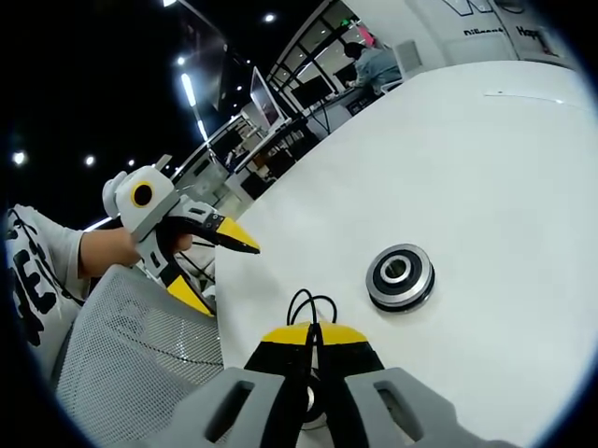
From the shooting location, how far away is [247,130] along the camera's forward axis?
4377mm

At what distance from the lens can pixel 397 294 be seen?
0.097 meters

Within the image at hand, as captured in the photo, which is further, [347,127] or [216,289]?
[347,127]

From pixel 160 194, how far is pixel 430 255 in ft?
0.856

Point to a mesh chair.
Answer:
(121, 344)

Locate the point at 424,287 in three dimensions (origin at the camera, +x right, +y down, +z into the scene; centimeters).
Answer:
(6.3, 3.2, 9.2)

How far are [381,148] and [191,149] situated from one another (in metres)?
5.363

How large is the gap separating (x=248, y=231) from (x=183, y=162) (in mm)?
5112

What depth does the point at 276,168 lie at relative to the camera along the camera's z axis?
331.1cm

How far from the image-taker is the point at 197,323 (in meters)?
0.224

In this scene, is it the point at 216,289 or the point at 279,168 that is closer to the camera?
the point at 216,289

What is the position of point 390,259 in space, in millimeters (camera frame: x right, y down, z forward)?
(50, 18, 114)

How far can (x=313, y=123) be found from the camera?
2029 millimetres

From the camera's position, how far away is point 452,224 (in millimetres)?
119

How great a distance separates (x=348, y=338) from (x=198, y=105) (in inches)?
166.85

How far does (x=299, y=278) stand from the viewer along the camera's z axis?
190 millimetres

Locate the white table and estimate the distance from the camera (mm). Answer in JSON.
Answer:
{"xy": [468, 160], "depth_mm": 144}

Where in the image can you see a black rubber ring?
[311,303]

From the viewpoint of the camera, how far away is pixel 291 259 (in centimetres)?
22.3

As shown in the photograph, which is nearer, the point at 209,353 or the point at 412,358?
the point at 412,358
